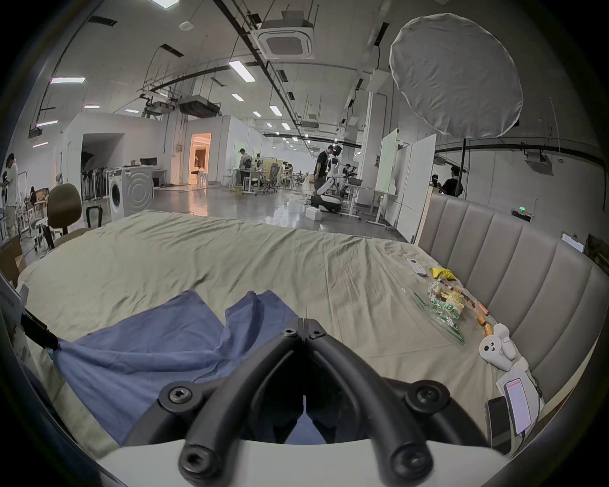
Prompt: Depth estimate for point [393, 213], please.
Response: 352 centimeters

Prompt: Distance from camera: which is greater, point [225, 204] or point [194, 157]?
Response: point [194, 157]

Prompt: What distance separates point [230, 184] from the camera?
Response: 628 centimeters

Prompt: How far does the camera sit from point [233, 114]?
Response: 602 centimeters

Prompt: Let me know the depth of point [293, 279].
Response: 53 centimeters

